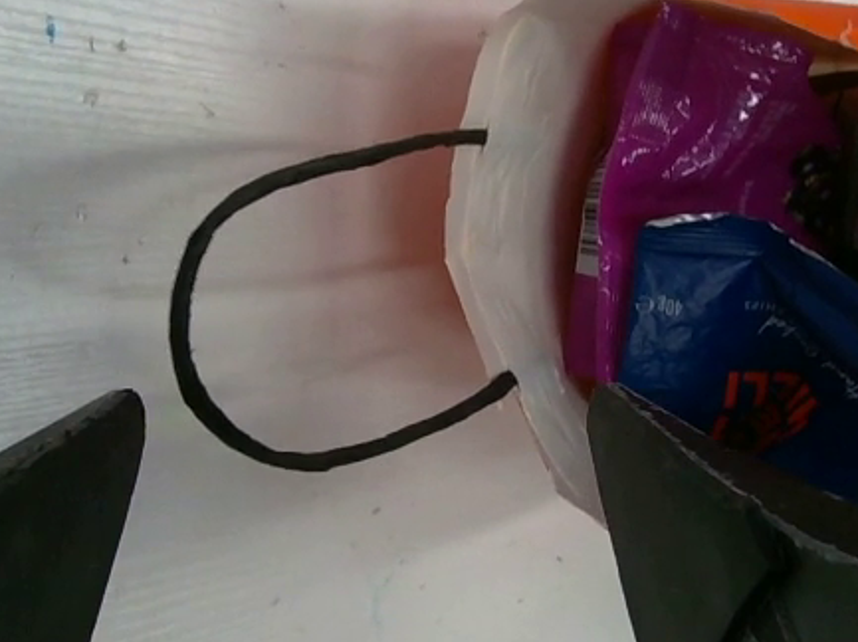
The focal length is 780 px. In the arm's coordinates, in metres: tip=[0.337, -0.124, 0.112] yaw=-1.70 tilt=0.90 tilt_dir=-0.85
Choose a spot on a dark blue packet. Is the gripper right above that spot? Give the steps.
Dark blue packet: pixel (759, 345)
Spot straight below the gripper: (149, 293)
Gap right in the image ~ 0.139 m
Gap up in the image ~ -0.015 m
Image right, in the arm's axes = (cos(yaw), sin(yaw)) = (cos(-1.70), sin(-1.70)) = (-0.129, -0.992)
Image up, in the arm's axes = (-sin(yaw), cos(yaw)) = (0.992, -0.129)
Move = gap right * image right + gap up * image up = 0.139 * (-0.129, -0.992) + (-0.015) * (0.992, -0.129) = (-0.033, -0.136) m
Goal = tip + move = (0.337, -0.124) + (-0.033, -0.136) = (0.304, -0.260) m
Length of the move = sqrt((-0.033)**2 + (-0.136)**2) = 0.140 m
Lined up (within 0.02 m)? 0.140 >= 0.02, so no
